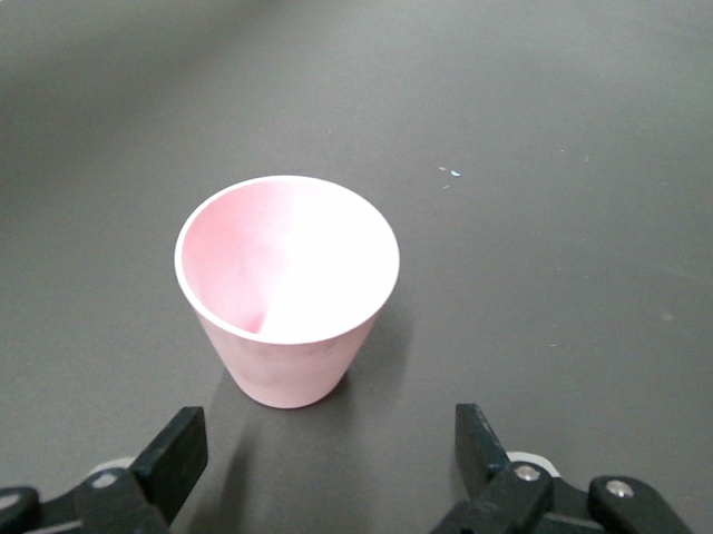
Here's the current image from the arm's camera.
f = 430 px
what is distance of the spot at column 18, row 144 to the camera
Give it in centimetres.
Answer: Around 27.1 cm.
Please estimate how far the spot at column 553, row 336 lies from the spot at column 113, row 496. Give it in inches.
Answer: Straight line: 8.5 in.
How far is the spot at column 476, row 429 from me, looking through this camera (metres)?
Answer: Somewhere near 0.130 m.
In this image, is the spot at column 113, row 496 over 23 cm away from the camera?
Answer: No.
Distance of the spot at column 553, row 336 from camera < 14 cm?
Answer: No.
